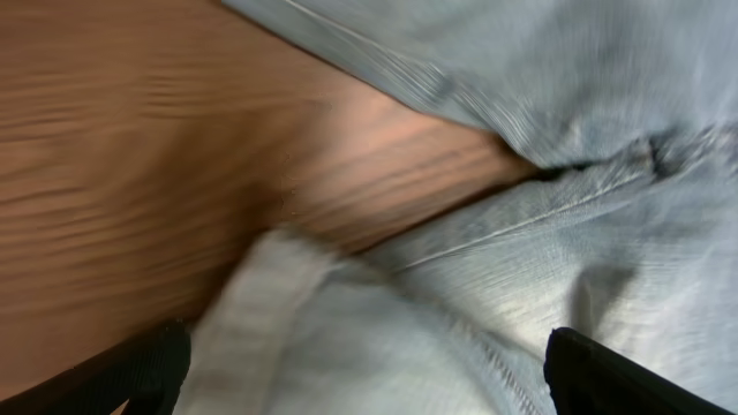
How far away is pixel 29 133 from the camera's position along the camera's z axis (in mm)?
177

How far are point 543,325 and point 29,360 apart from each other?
29.1 centimetres

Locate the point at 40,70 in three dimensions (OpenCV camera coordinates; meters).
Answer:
(-0.153, -0.064, 0.173)

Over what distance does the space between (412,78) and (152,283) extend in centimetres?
17.4

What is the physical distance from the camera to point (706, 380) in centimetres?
25.3

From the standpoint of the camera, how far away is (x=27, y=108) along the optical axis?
0.175 meters

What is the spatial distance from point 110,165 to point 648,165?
295mm

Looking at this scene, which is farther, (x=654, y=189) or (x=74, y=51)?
(x=654, y=189)

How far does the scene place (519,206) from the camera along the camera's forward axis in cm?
21.4

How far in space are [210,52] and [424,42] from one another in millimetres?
106

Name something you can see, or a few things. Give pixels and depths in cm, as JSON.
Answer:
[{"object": "cuffed hem", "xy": [277, 334], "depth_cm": 21.1}]

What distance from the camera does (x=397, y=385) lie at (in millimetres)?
227

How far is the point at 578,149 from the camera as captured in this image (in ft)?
0.694

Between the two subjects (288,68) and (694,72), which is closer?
(288,68)

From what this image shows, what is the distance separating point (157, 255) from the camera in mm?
195

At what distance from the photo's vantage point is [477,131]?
20.3 cm

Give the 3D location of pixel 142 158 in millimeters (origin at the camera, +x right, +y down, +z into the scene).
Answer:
(-114, -25, 185)
